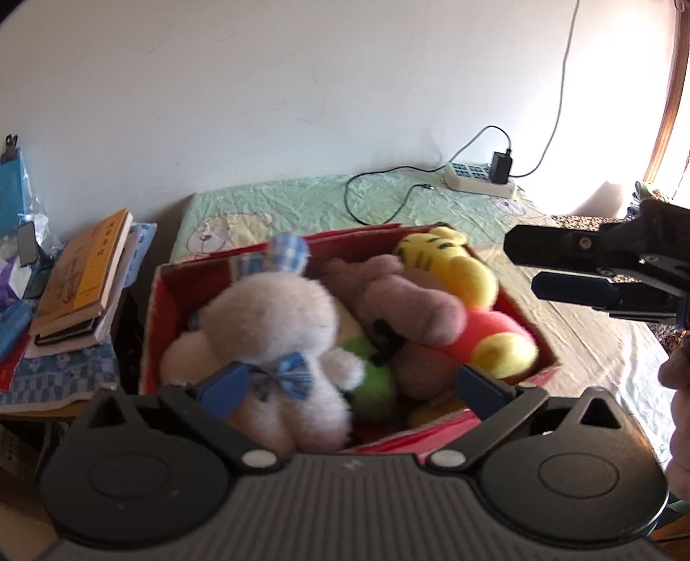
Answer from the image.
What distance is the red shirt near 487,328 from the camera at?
22.1 centimetres
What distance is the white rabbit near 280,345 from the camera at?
16.9 centimetres
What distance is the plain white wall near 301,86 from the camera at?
53.2 centimetres
